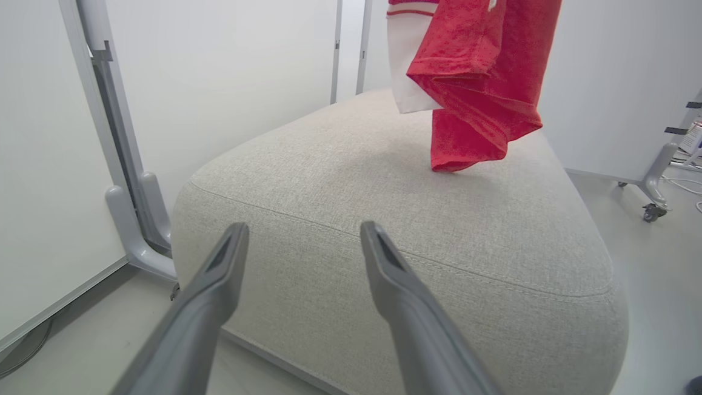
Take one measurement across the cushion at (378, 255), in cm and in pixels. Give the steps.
Physical size ≈ 51.0 cm
Edges: (177, 198), (627, 326)
Size in the image = sqrt((627 - 177)^2 + (326 - 198)^2) = 468 px
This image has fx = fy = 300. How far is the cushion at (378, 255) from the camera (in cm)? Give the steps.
Distance = focal length * physical size / size in the image = 300 * 51.0 / 468 = 32.7 cm
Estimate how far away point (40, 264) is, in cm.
49.4
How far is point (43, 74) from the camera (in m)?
0.435
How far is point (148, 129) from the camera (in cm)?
62.7
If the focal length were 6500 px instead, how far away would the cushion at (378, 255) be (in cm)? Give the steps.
Distance = focal length * physical size / size in the image = 6500 * 51.0 / 468 = 708.3 cm
